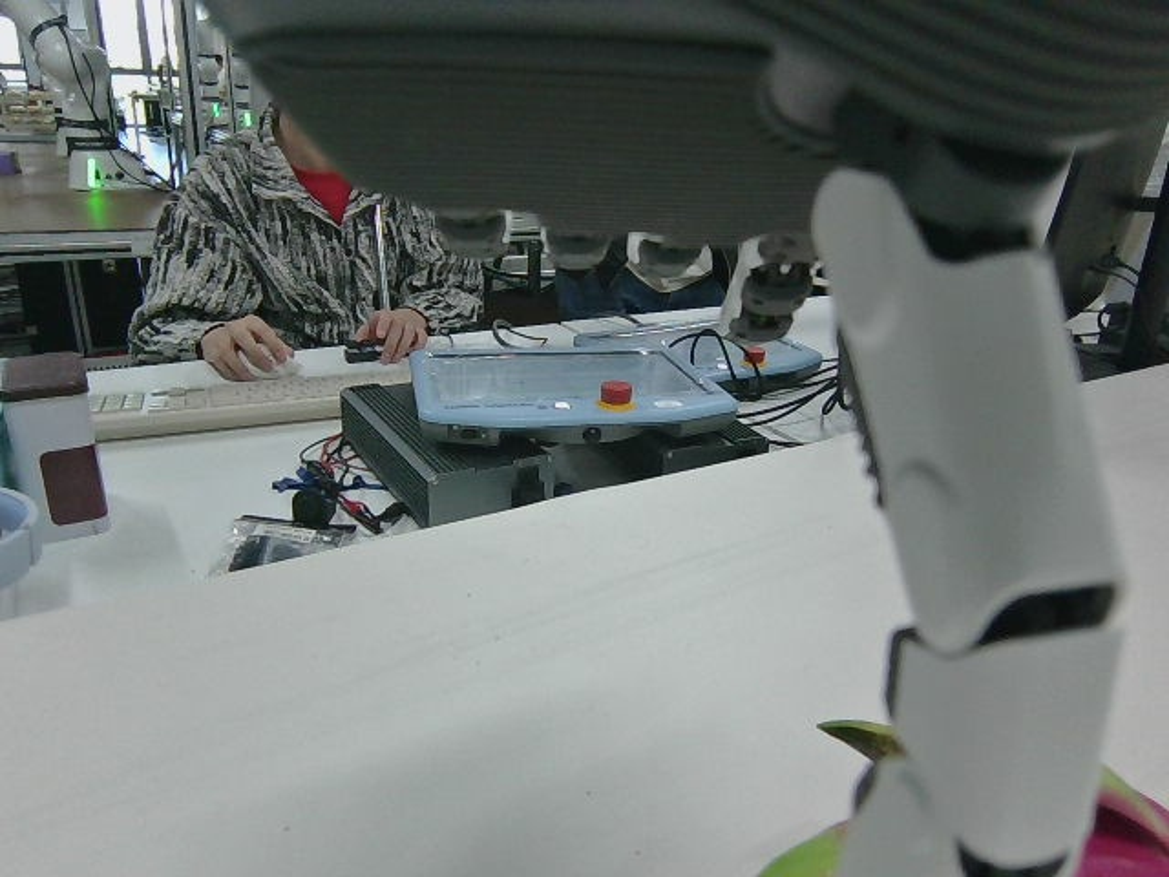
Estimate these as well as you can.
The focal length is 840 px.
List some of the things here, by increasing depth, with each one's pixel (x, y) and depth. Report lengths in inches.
clear plastic bag: [252, 541], 25.9 in
light blue control panel: [463, 395], 30.8 in
white keyboard: [294, 399], 37.1 in

